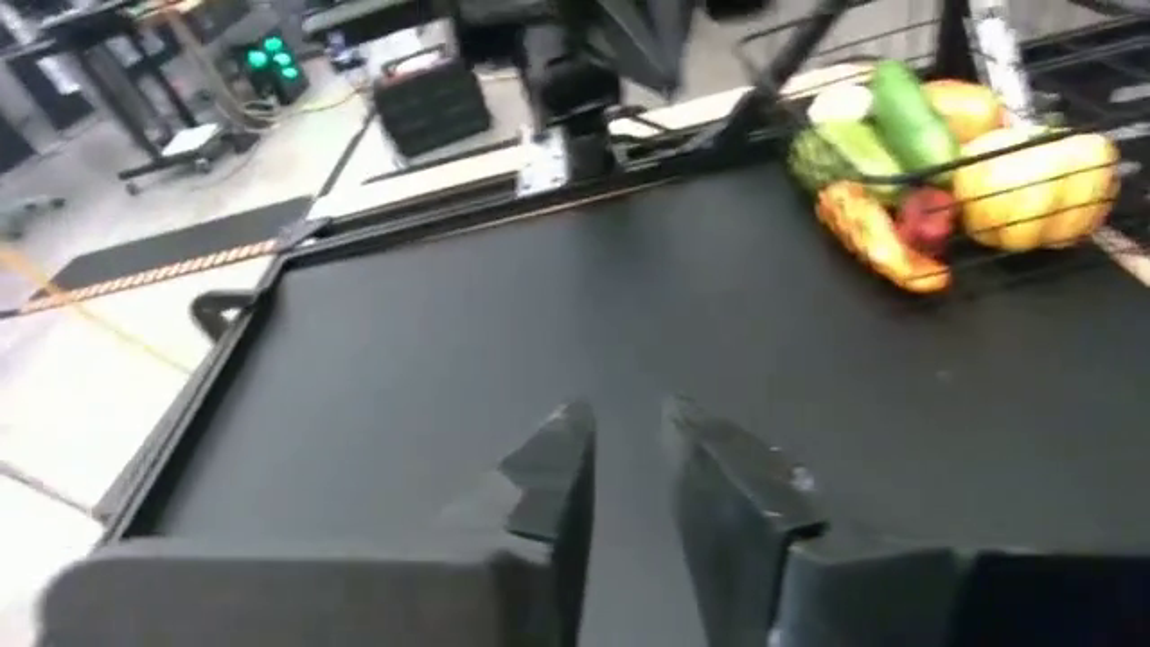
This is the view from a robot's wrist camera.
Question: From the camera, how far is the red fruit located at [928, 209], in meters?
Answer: Approximately 0.41 meters.

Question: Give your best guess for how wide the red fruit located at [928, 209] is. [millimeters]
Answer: Somewhere near 38 millimeters.

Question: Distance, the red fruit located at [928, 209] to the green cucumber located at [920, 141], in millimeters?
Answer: 66 millimeters or so.

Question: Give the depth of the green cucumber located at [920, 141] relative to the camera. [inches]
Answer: Approximately 17 inches.

